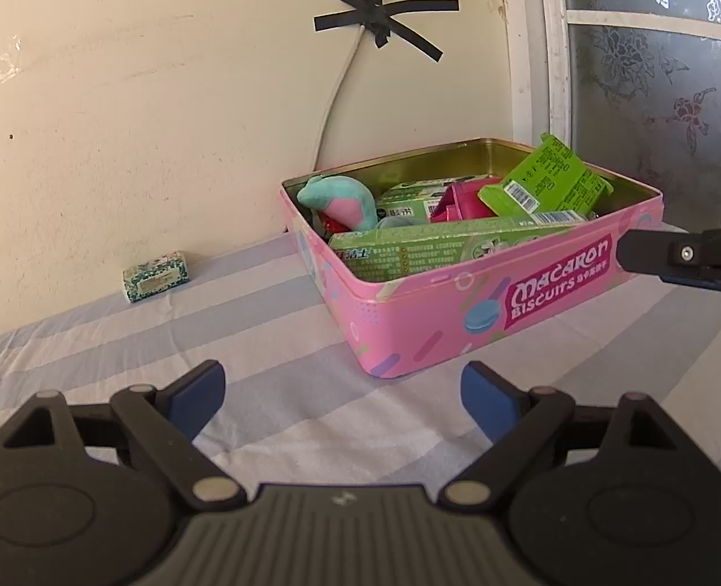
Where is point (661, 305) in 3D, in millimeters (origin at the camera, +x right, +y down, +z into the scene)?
(243, 14, 280)

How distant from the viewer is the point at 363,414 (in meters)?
0.24

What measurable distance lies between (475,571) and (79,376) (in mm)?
359

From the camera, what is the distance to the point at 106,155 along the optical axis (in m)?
0.38

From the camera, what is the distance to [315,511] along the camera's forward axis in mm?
55

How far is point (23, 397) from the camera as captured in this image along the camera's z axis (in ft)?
0.90

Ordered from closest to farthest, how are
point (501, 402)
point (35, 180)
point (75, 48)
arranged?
point (501, 402), point (75, 48), point (35, 180)

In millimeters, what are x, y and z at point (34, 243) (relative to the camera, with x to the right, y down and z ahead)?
(-361, -49, 368)

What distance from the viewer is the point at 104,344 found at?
33.8 cm

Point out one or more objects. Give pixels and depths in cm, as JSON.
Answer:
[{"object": "pink biscuit tin", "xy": [472, 299], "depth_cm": 25.6}, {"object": "small patterned box", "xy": [156, 276], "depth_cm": 41.0}]

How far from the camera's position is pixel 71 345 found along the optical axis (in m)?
0.34

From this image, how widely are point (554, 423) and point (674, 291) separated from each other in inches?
12.22

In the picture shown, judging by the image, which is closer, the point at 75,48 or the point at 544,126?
the point at 75,48

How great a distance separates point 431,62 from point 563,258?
38.4cm

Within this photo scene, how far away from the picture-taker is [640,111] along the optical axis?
46.4 centimetres

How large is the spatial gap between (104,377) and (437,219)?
0.32 metres

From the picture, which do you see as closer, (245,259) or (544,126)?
(245,259)

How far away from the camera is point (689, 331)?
0.25m
